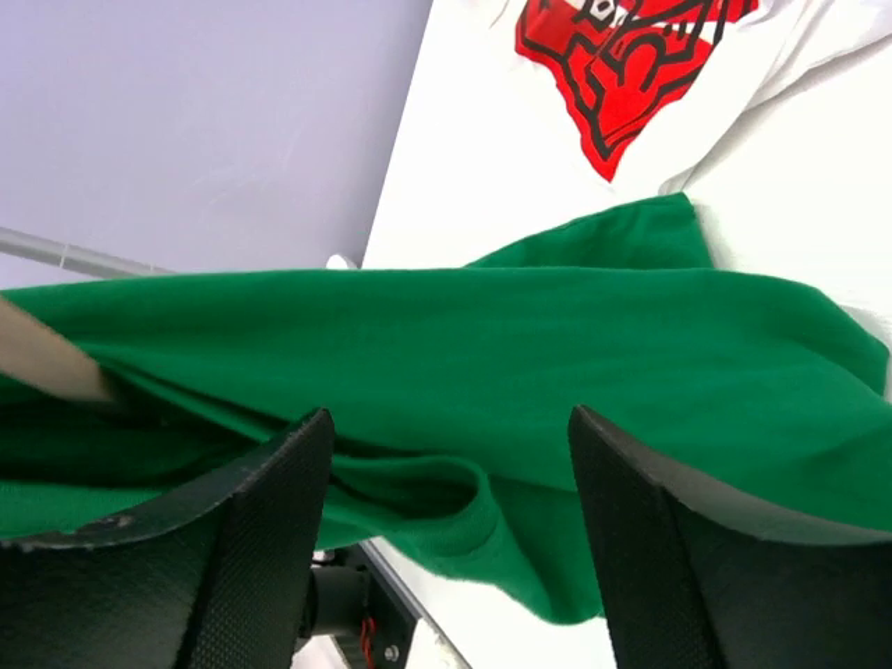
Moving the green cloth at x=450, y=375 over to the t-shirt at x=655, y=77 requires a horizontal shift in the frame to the right.
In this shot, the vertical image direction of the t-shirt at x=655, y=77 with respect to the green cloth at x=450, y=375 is up.
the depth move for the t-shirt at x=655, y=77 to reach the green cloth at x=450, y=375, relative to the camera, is closer
